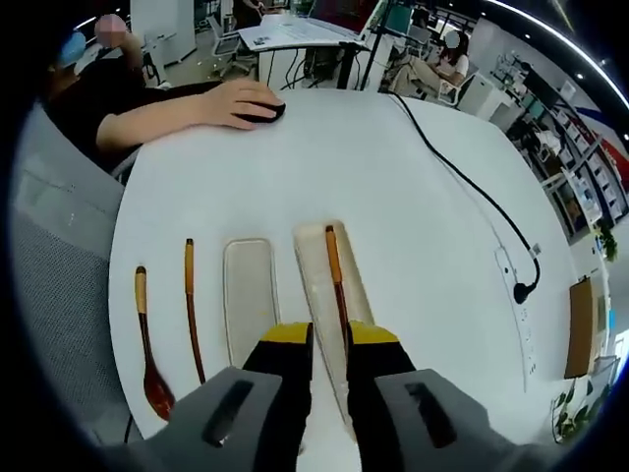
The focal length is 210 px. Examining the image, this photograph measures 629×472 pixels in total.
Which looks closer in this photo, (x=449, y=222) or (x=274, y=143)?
(x=449, y=222)

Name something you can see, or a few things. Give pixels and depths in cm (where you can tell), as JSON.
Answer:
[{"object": "dark wooden chopstick", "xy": [335, 267], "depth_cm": 20.6}, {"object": "wooden spoon", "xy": [157, 390]}, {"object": "power strip", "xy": [525, 326]}, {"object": "black cable", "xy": [485, 195]}, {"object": "beige case tray", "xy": [313, 266], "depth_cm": 20.7}, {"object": "case lid", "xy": [248, 295], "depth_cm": 18.6}]

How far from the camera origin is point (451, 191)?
30.0cm

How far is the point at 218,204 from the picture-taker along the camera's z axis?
228 mm

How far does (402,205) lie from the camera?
10.48 inches

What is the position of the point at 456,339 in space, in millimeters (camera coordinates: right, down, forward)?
(159, 133, 188)

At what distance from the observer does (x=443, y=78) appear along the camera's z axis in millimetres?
1268

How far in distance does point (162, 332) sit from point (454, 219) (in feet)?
1.33

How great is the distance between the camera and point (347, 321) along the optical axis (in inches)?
7.07

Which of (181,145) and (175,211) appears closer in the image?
(175,211)

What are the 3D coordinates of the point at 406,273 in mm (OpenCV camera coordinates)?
(93, 51, 221)

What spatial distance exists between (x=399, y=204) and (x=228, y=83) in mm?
344

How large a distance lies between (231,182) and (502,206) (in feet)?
1.64

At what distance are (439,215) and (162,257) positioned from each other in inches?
14.52

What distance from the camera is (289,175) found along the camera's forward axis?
262 mm

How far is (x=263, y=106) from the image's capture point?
289 mm

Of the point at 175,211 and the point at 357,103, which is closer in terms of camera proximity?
the point at 175,211

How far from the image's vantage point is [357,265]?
21.9 cm
